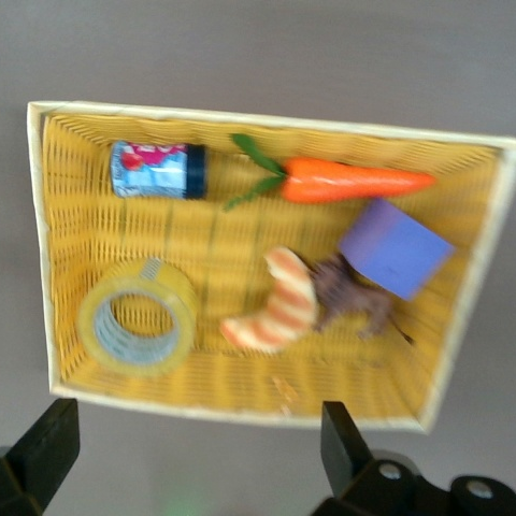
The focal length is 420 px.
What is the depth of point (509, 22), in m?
0.349
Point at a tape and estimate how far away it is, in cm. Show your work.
Location: (125, 352)
Edges: (79, 316), (196, 316)
Size in the image = 196 − 79 = 117 px
Actual size ≈ 10.9 cm
Distance from the camera = focal length × actual size ÷ size in the image = 420 × 10.9 ÷ 117 = 39.1 cm
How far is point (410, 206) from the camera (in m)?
0.396
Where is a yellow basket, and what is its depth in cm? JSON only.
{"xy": [390, 382], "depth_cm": 44.7}
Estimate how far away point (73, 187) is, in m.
0.366
